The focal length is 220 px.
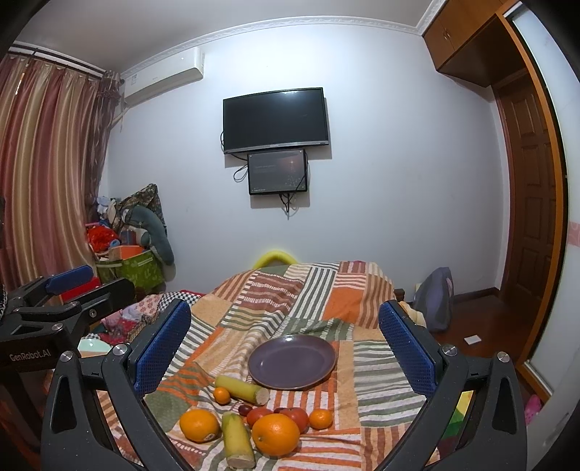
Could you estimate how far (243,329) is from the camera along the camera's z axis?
1.996 feet

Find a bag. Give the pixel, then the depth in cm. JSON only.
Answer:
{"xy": [435, 297], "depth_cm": 125.6}

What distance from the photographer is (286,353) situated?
47.4 cm

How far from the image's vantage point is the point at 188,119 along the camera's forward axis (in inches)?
59.67

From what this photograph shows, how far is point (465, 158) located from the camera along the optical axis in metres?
1.29

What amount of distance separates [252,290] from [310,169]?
1027mm

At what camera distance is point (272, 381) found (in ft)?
1.25

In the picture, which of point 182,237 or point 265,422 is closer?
point 265,422

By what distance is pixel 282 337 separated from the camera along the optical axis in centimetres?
53.6

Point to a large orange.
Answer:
(276, 434)

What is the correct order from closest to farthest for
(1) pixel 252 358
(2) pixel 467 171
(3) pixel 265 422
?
(3) pixel 265 422
(1) pixel 252 358
(2) pixel 467 171

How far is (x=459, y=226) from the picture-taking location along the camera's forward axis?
140.7 centimetres

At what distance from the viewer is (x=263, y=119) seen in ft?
4.55

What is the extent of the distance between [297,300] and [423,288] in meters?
1.19

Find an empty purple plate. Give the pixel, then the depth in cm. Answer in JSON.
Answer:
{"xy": [292, 361], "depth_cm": 44.5}

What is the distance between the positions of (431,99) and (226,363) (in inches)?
83.14

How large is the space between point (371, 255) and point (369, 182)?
52.6 centimetres

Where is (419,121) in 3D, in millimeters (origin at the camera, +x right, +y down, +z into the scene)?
(1048, -913, 1305)

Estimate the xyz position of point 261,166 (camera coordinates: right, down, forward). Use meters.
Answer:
(-0.147, -0.494, 1.445)

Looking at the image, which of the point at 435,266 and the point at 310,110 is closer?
the point at 310,110
